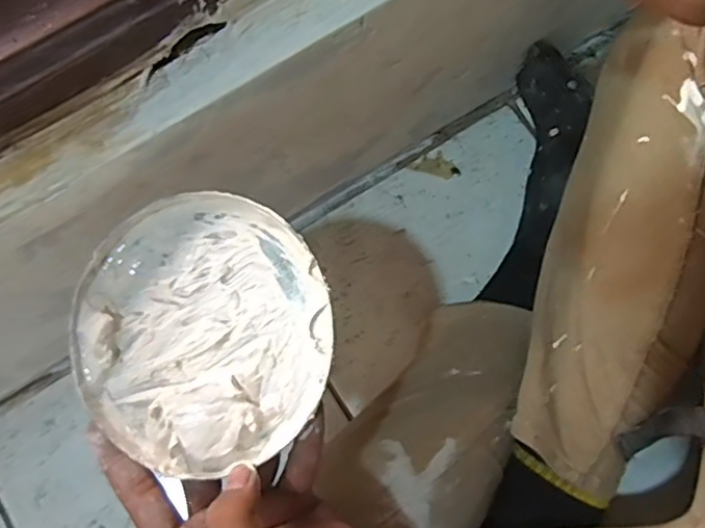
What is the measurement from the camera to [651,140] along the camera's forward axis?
1.392ft

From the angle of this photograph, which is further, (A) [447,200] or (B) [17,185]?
(A) [447,200]

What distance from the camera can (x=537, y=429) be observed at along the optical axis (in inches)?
19.04

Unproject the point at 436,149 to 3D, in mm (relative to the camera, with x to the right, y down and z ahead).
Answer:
(85, -117, 652)

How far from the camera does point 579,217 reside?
47.8 cm

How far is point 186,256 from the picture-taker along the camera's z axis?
369mm

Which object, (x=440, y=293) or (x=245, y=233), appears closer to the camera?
(x=245, y=233)

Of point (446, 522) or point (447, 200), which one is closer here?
point (446, 522)

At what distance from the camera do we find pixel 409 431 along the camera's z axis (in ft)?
1.561

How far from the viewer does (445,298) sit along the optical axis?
0.621 m

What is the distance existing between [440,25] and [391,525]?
13.70 inches

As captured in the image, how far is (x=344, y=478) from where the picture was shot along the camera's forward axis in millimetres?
446

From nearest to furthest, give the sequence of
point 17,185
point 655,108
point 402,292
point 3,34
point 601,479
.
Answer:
point 3,34 < point 17,185 < point 655,108 < point 601,479 < point 402,292

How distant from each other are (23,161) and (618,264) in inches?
15.09

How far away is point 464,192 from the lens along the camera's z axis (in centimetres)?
64.1

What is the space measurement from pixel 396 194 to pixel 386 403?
22.6cm

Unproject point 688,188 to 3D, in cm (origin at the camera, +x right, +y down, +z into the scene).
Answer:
(21.9, -4.9, 41.7)

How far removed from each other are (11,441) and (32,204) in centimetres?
36.9

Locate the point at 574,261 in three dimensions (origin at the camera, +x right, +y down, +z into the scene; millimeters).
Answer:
(166, -2, 480)

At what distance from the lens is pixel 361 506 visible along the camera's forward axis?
0.431 metres

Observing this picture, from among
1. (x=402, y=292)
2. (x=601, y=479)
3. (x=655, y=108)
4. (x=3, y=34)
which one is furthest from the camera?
(x=402, y=292)

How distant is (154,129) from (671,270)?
0.345 m

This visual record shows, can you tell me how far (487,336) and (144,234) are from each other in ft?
0.936
